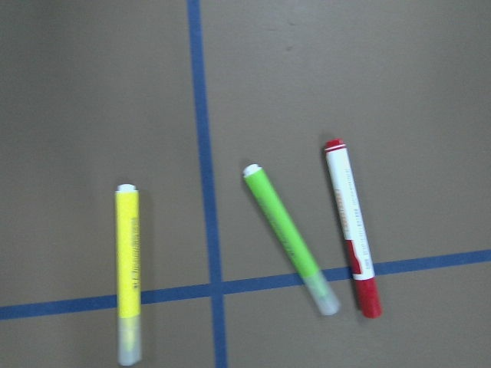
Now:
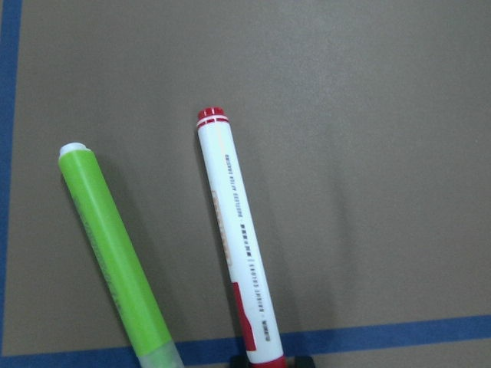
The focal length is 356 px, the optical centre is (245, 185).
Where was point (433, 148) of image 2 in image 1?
[455, 158]
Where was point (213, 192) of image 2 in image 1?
[337, 190]
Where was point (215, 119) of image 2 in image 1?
[338, 148]
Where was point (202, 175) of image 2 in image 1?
[325, 178]
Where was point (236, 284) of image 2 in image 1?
[350, 240]
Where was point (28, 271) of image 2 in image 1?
[231, 235]
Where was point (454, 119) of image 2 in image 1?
[469, 139]
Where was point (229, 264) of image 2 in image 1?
[347, 230]
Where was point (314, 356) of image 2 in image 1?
[387, 275]
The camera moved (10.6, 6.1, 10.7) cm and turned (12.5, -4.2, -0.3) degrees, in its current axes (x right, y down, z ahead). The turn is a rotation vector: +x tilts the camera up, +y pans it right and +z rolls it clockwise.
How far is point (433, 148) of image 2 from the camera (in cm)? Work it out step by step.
Match in image 1: (455, 158)
Lens distortion: small
Without the rotation = (455, 158) rotated by (-12.5, 4.2, 0.3) degrees = (494, 238)
Parallax in y = 238 − 148 = 90 px
Pixels from centre = 238 − 185 = 53 px
Depth = (focal length × move down − pixels from centre × move ahead) / parallax = (356 × 6.1 − 53 × 10.7) / 90 = (2171.6 − 567.1) / 90 = 1604.5 / 90 = 17.8 cm
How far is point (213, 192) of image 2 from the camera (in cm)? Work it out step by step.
Match in image 1: (337, 190)
Lens distortion: small
Without the rotation = (337, 190) rotated by (-12.5, 4.2, 0.3) degrees = (368, 271)
Parallax in x = 368 − 213 = 155 px
Pixels from centre = 368 − 245 = 123 px
Depth = (focal length × move right − pixels from centre × move ahead) / parallax = (356 × 10.6 − 123 × 10.7) / 155 = (3773.6 − 1316.1) / 155 = 2457.5 / 155 = 15.9 cm
